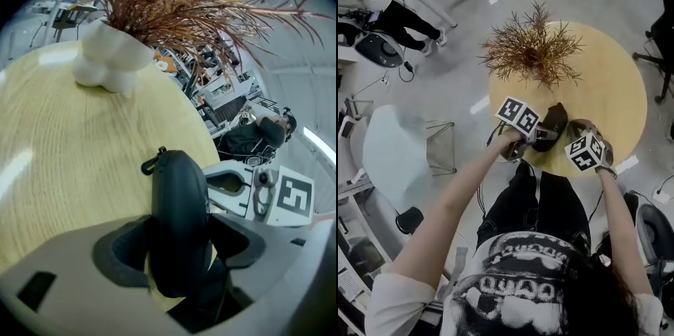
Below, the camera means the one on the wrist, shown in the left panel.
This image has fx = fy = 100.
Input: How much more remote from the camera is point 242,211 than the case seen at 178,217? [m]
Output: About 0.02m
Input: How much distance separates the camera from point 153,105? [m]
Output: About 0.18m
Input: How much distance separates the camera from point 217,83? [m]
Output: About 1.98m
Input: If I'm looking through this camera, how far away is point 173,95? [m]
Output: About 0.26m
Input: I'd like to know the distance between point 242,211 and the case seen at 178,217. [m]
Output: About 0.10m
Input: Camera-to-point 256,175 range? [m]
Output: About 0.12m
